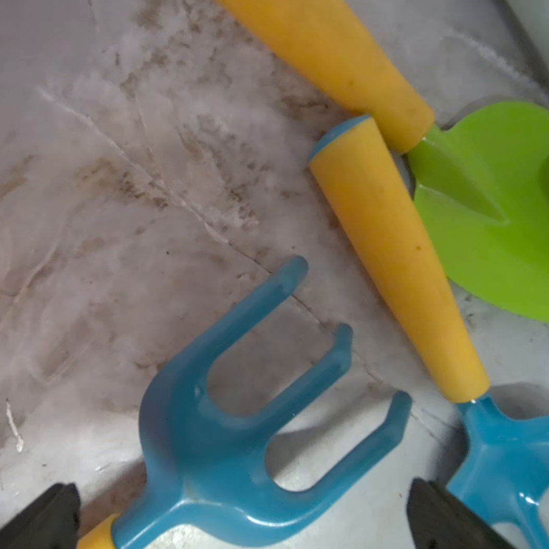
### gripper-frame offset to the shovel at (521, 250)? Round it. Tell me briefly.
It's 11cm to the right, 4cm up and 7cm forward.

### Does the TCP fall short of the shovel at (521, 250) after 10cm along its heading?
no

